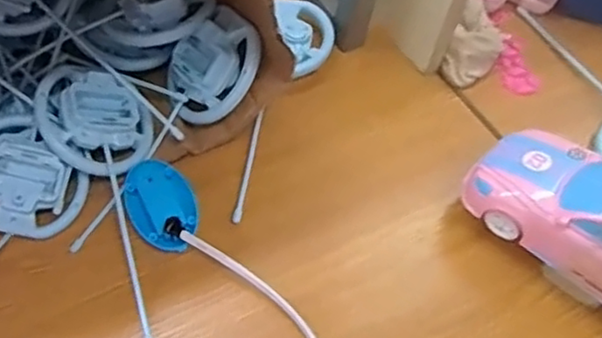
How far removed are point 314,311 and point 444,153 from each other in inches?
7.81

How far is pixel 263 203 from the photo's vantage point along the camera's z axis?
53.2 cm

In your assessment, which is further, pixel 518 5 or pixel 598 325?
pixel 518 5

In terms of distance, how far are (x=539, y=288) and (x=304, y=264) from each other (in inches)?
7.10

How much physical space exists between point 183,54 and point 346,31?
0.542 feet

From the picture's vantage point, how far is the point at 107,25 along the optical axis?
1.757ft

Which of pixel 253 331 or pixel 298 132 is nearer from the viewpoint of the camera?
pixel 253 331

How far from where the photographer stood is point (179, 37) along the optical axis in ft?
1.771

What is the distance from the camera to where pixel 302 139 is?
583 millimetres

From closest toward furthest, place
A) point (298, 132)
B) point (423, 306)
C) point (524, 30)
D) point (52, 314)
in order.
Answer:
point (52, 314)
point (423, 306)
point (298, 132)
point (524, 30)

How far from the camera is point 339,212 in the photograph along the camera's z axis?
546mm

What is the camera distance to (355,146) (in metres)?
0.594

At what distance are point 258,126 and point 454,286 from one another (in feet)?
0.687

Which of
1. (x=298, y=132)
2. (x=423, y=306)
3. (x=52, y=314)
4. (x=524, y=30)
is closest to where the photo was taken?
(x=52, y=314)

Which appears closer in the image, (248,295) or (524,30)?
(248,295)

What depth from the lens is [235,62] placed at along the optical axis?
1.716 ft

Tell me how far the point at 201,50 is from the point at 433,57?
0.695 ft

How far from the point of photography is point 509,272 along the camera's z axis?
53.0cm

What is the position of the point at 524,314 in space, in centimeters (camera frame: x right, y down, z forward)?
(16.6, 11.2, 51.1)

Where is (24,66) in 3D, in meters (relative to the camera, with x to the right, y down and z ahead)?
(-0.235, -0.088, 0.521)

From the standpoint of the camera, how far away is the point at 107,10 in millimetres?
556

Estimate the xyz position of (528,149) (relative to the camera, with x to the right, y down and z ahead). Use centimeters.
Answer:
(16.5, -1.3, 51.1)

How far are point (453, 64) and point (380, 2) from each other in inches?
3.51
